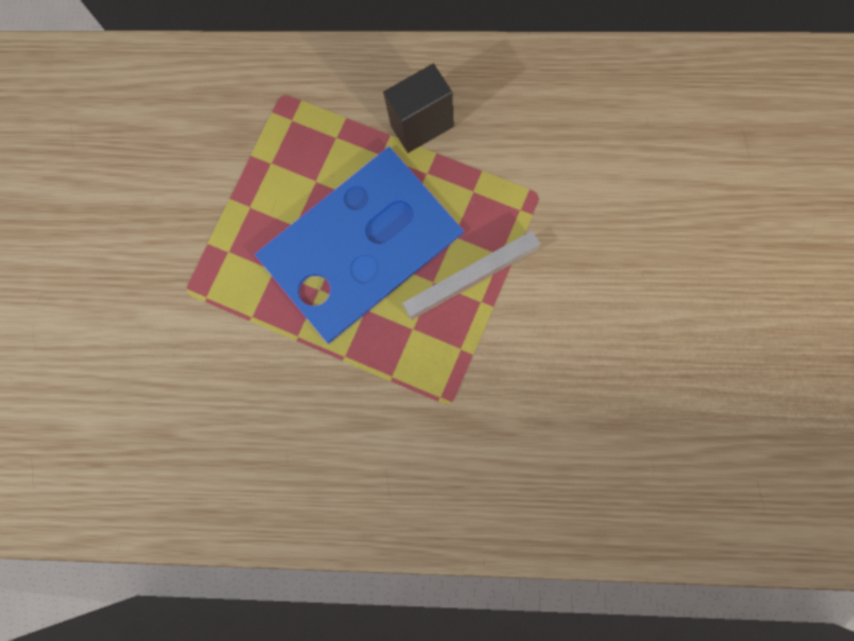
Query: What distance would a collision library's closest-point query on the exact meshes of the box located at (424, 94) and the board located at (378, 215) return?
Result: approx. 0.012 meters
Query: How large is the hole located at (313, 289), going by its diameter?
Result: approx. 0.037 meters
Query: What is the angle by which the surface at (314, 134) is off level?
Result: approx. 0 degrees
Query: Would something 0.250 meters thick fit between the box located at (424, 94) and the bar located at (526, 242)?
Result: no
